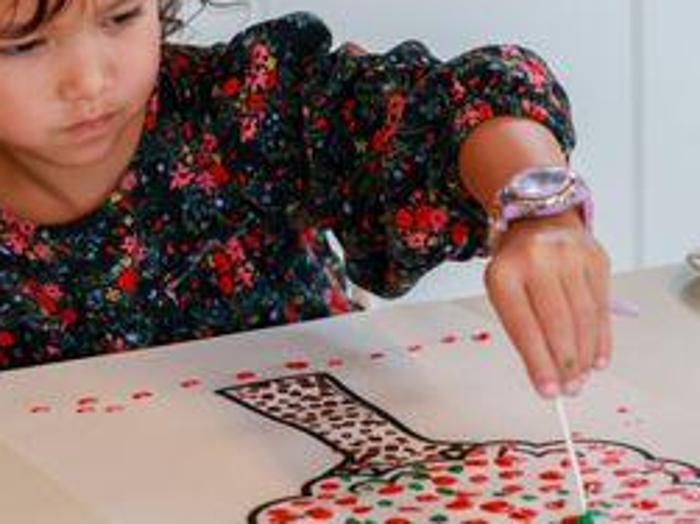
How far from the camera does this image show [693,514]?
40.1 inches

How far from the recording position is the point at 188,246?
1.56 meters

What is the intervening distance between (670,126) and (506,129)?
210 centimetres

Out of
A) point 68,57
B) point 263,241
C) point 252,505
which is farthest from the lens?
point 263,241

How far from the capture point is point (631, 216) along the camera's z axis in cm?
335

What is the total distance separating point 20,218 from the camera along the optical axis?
59.7 inches

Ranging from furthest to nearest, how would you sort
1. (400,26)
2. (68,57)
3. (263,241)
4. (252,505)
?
(400,26) > (263,241) > (68,57) > (252,505)

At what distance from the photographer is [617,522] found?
1.01 m

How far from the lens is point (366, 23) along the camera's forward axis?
3.11 meters

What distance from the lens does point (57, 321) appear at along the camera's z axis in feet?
4.97

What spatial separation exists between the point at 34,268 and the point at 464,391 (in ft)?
1.33

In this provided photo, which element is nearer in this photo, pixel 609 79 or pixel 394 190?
pixel 394 190

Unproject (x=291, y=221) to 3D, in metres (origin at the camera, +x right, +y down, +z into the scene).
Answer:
(-0.04, -0.03, 1.58)

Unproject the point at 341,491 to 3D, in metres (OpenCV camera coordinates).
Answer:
(0.00, 0.11, 1.07)

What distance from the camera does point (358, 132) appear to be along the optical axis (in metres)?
1.47

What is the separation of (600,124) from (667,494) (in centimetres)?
227

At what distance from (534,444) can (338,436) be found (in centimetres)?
10

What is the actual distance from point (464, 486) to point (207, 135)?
0.55 meters

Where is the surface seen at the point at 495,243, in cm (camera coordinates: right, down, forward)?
(7, -1, 117)

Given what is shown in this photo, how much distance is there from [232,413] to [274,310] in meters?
0.39

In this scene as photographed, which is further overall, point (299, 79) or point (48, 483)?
point (299, 79)

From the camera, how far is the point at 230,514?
104 centimetres
